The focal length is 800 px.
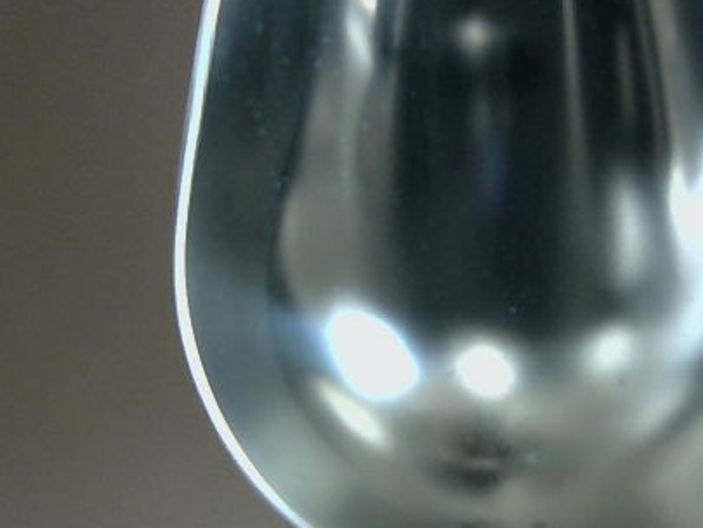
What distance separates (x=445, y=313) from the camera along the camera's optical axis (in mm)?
138

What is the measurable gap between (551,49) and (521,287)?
0.145ft

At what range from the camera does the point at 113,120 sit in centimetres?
19.4

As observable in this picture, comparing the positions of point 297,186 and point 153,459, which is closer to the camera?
point 297,186

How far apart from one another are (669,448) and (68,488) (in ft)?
0.531

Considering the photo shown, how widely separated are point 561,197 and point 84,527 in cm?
16.2

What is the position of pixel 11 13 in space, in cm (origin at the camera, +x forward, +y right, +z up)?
(18.8, -7.6, 5.7)

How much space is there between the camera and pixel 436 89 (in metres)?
0.145

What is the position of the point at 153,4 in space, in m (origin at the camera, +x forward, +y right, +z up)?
(0.187, -0.045, 0.059)

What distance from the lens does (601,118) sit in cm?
14.0

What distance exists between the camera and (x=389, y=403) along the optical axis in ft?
0.437

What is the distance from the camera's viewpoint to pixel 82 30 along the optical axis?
189 mm

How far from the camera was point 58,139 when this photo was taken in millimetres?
196

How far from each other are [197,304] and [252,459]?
2.6 centimetres

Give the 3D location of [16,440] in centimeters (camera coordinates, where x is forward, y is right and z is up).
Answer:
(21.9, -8.6, -4.6)

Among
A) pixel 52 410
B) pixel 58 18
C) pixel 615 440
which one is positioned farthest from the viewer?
pixel 52 410

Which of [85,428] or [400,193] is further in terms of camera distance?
[85,428]

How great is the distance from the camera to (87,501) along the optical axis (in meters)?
0.224

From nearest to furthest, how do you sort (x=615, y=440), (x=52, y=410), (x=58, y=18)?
1. (x=615, y=440)
2. (x=58, y=18)
3. (x=52, y=410)

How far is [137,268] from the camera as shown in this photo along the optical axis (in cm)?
20.5

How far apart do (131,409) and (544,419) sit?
0.405 feet

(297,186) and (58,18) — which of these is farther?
(58,18)

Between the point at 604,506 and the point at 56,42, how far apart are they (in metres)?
0.154
